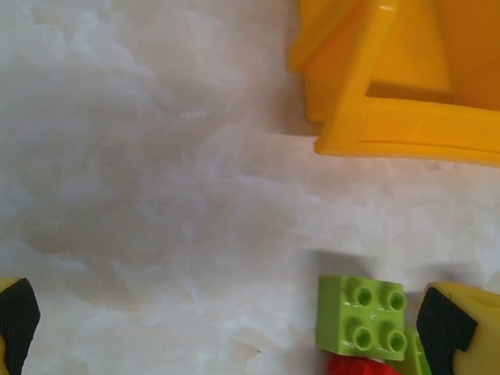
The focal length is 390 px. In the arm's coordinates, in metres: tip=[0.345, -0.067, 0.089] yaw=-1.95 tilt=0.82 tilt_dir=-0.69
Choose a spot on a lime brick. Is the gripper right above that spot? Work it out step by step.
Lime brick: pixel (363, 314)
Where the gripper would land: (168, 293)
Offset right in the image: about 0.079 m
Offset up in the image: about -0.008 m
Image right, in the arm's axes = (cos(yaw), sin(yaw)) = (cos(-1.95), sin(-1.95)) = (-0.370, -0.929)
Image up, in the arm's axes = (-sin(yaw), cos(yaw)) = (0.929, -0.370)
Move = offset right * image right + offset up * image up = 0.079 * (-0.370, -0.929) + (-0.008) * (0.929, -0.370) = (-0.037, -0.070) m
Goal = tip + move = (0.345, -0.067) + (-0.037, -0.070) = (0.308, -0.137) m
Length of the move = sqrt((-0.037)^2 + (-0.070)^2) = 0.079 m
Lined up (within 0.02 m)? 0.079 >= 0.02, so no
